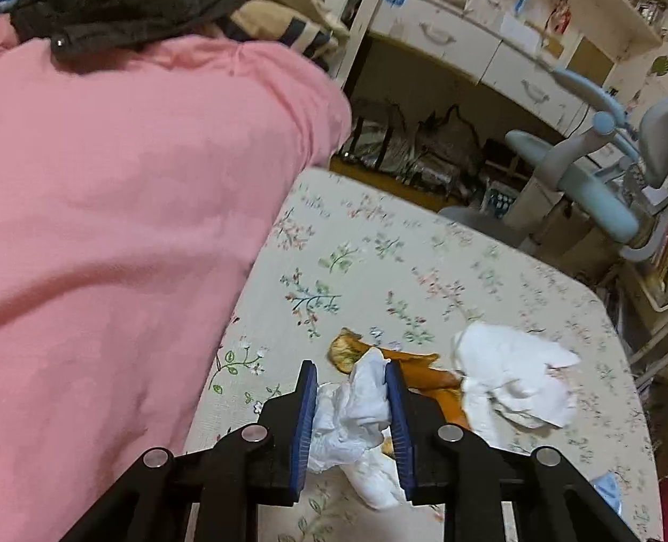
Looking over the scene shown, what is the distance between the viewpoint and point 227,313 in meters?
0.20

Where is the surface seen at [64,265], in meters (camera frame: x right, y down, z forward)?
(-0.125, -0.004, 0.115)

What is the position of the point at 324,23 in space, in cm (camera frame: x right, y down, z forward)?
(-3.3, -65.0, 68.3)

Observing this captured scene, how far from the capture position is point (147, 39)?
12.39 inches

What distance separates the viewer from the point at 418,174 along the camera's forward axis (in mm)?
1404

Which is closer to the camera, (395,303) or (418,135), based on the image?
(395,303)

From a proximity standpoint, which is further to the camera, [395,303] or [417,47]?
[417,47]

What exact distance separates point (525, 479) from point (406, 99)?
1667 millimetres

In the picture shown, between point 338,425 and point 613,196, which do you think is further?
point 613,196

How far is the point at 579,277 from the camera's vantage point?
34.51 inches

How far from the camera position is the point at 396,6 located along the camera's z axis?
0.78 m

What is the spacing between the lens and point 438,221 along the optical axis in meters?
0.37

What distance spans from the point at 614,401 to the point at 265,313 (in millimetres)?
395

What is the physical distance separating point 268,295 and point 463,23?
1096mm

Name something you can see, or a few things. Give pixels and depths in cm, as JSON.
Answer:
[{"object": "pink blanket", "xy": [82, 234], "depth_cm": 13.1}, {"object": "floral tablecloth", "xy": [403, 261], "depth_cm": 29.3}]

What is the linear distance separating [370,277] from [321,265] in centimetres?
4.1

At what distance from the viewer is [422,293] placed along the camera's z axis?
273 millimetres

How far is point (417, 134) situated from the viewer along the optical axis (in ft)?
4.54
